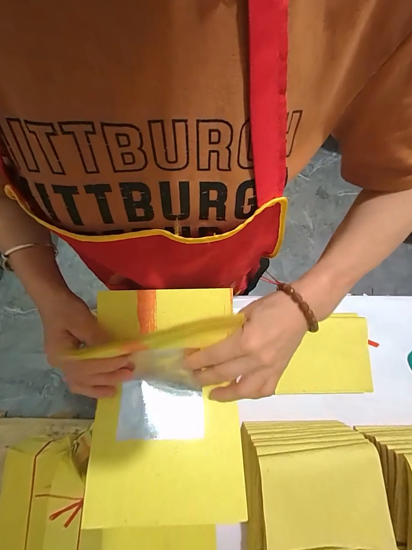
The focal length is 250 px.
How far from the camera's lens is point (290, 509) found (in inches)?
12.20

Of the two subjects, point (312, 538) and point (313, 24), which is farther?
point (312, 538)

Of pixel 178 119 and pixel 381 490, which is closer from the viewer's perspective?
pixel 178 119

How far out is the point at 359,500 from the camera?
0.32 meters

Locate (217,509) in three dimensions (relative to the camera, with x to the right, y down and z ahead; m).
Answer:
(0.012, 0.230, 0.248)

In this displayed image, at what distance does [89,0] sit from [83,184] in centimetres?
9.0

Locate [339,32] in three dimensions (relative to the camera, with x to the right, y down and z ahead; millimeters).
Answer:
(73, -132, 138)

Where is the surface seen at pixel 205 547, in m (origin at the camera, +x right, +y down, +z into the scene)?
(-0.001, 0.399, 0.370)

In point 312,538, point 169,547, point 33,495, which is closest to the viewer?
point 312,538

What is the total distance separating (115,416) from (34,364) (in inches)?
50.35

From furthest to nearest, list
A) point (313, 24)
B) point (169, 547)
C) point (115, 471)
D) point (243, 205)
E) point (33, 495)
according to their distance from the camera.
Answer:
1. point (33, 495)
2. point (169, 547)
3. point (115, 471)
4. point (243, 205)
5. point (313, 24)

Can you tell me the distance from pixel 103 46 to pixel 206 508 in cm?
36.3

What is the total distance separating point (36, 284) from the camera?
0.27 m

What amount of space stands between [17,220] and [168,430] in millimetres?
289

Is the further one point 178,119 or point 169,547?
point 169,547

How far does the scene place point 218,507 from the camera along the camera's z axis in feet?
0.82

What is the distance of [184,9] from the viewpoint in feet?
0.37

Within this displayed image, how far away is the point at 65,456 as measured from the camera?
0.79m

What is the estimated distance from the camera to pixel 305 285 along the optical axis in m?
0.25

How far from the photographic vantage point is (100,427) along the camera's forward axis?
26.8 centimetres

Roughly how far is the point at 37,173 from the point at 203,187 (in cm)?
11.1

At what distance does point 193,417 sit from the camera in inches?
10.88

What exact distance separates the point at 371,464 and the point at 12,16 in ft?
1.68
